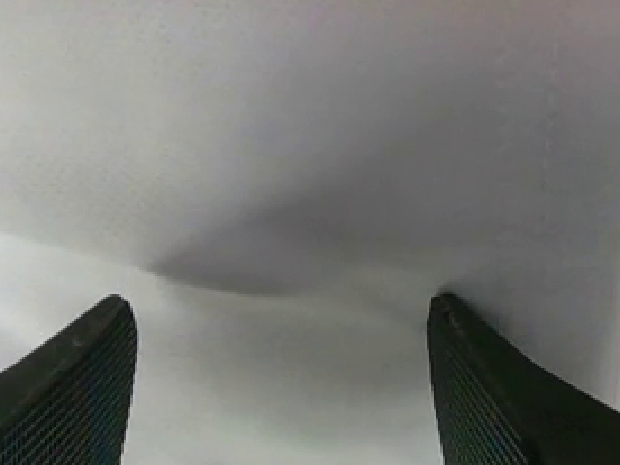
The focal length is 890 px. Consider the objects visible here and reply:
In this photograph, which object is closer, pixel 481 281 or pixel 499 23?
pixel 499 23

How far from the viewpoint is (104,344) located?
0.127 m

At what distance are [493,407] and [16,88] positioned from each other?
95mm

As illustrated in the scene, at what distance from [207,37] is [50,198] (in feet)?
0.147

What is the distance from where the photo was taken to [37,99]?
147 mm

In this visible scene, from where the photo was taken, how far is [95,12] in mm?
138

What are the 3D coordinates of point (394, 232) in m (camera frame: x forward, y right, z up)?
(0.143, 0.014, 0.000)

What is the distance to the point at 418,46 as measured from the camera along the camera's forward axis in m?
0.127

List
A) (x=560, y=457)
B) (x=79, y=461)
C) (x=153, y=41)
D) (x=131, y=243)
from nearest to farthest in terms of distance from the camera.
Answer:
(x=560, y=457) < (x=79, y=461) < (x=153, y=41) < (x=131, y=243)

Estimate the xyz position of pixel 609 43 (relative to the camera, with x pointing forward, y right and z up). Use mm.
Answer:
(119, 41, 26)

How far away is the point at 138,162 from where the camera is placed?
148 millimetres

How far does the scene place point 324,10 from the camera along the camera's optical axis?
5.03 inches

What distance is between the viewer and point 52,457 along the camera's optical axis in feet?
0.340

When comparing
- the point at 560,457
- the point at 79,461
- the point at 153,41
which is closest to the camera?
the point at 560,457

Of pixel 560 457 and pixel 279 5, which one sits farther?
pixel 279 5

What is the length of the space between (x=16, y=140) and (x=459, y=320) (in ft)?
0.265

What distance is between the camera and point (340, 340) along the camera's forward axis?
0.158m

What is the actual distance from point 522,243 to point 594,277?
1.2cm

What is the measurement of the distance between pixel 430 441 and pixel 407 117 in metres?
0.065

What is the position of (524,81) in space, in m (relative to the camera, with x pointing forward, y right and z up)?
(0.126, 0.031, 0.022)

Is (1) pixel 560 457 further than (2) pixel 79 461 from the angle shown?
No

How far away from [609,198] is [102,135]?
0.269 ft

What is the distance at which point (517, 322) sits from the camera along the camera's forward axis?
146 millimetres
